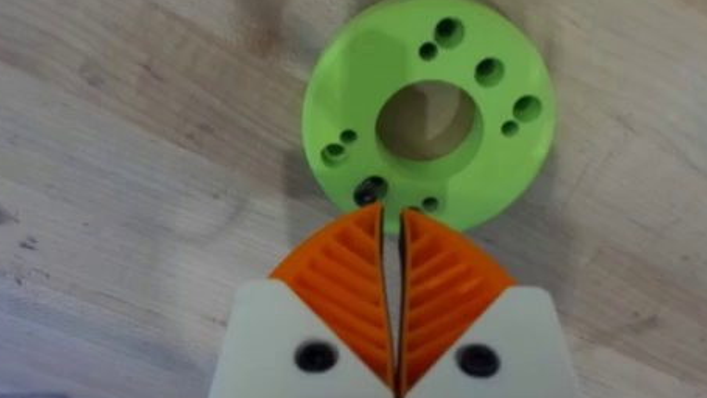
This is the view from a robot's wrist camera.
If you measured straight from point 148,260 to the vegetable near 429,114 with a ruler, what would you get? Round it. Answer: 14 cm.
From this vantage point, how far off is the vegetable near 429,114? Round it. Answer: 22 cm.
What depth would a depth sensor at the camera report for point 271,109? Round it. Answer: 22 cm.
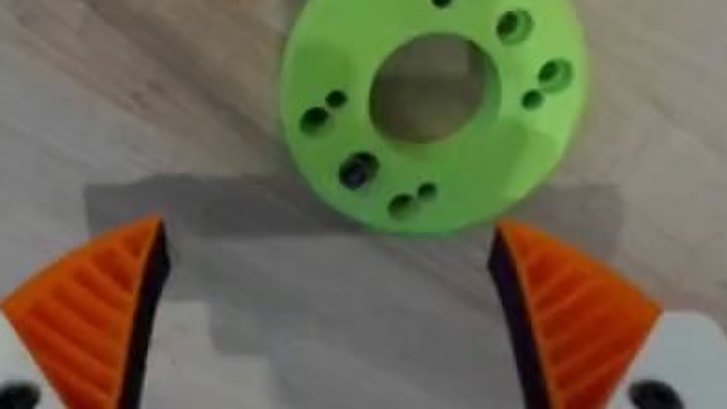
If you measured straight from point 155,341 to the vegetable near 432,83 with a ruler, what would you get? Round it. Answer: 13 cm.
From this vantage point, how far off is point 715,233? Round it. Answer: 25 cm.
What depth would a depth sensor at the camera report for the vegetable near 432,83? Round it. Answer: 22 cm.
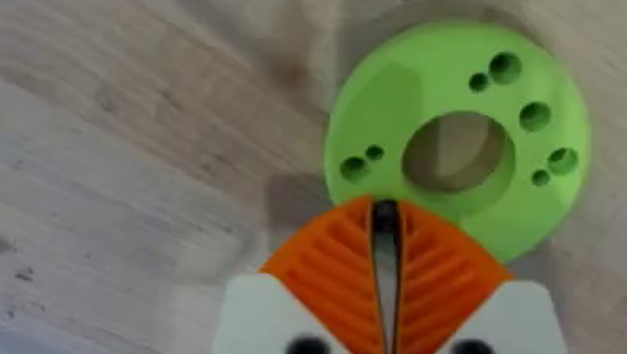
If you measured straight from point 2,353 to the vegetable near 460,138 with a ruler, what would you get? Round it. Answer: 21 cm.
From this vantage point, how far off is the vegetable near 460,138? Round it. Answer: 21 cm.
What depth would a depth sensor at the camera report for point 199,103? Round it. Answer: 21 cm.
